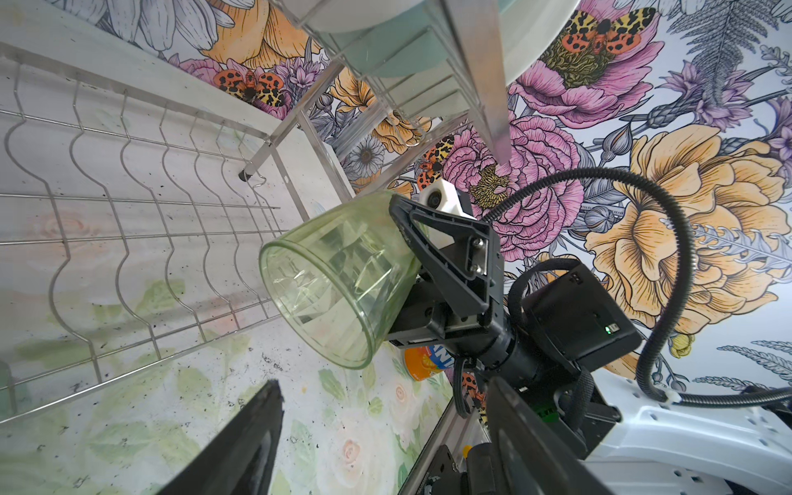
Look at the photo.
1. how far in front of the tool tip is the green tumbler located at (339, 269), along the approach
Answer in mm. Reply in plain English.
The gripper's remaining advance to be level with the green tumbler located at (339, 269) is 68mm.
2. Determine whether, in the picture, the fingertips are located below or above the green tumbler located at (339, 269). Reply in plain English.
In the picture, the fingertips are below the green tumbler located at (339, 269).
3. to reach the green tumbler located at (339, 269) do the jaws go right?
No.
